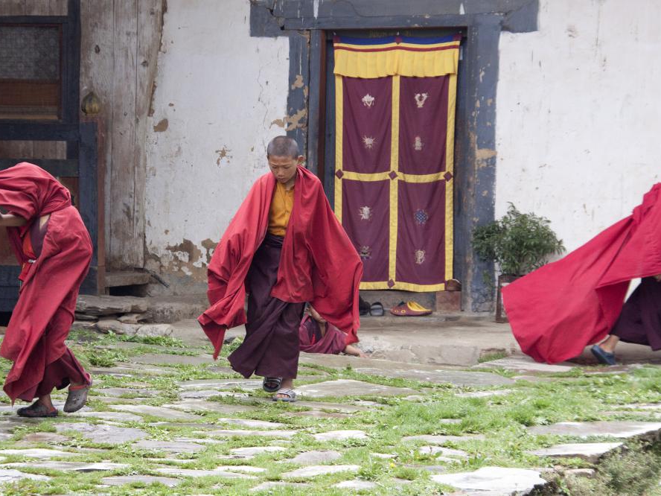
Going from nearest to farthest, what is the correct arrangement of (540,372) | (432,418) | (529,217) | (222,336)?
(432,418) < (222,336) < (540,372) < (529,217)

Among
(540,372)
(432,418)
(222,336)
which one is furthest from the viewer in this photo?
(540,372)

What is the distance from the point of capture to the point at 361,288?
1906 cm

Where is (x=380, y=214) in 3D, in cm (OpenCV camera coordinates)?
(47, -32, 1917)

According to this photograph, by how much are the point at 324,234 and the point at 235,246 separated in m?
0.72

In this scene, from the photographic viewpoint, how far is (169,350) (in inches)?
574

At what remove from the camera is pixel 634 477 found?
310 inches

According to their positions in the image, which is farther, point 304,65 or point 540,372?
point 304,65

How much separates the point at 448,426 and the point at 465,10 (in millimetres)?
10190

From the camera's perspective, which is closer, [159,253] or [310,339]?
[310,339]

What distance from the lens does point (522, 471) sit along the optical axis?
6.67 metres

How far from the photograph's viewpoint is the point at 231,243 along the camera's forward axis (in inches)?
431

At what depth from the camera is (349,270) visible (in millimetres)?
11657

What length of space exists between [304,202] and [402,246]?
26.3 feet

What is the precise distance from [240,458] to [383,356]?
7.87 meters

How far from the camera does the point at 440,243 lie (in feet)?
62.3

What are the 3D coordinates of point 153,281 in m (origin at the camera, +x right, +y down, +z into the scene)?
(-1.72, 0.33, 19.53)

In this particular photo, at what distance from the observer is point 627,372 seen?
41.6 feet

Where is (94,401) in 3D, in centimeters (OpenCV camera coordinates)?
(-119, 78, 1020)

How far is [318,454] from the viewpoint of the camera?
768 centimetres

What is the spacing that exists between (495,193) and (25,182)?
934cm

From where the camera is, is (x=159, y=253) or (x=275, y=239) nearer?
(x=275, y=239)

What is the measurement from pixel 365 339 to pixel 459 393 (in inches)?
185
